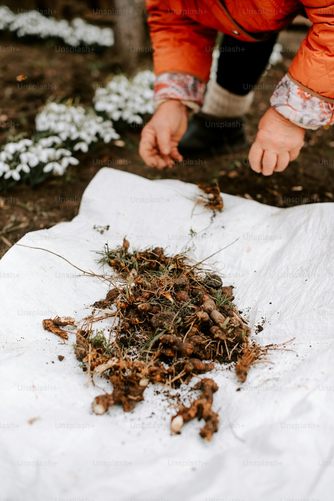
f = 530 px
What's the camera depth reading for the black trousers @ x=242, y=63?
1052 mm
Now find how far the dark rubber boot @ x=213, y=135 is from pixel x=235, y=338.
562 mm
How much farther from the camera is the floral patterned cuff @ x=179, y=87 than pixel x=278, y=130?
123 mm
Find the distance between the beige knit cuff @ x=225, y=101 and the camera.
1114 mm
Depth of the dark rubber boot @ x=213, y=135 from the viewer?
1152 mm
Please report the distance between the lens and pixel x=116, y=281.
803 mm
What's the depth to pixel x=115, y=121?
1229 mm
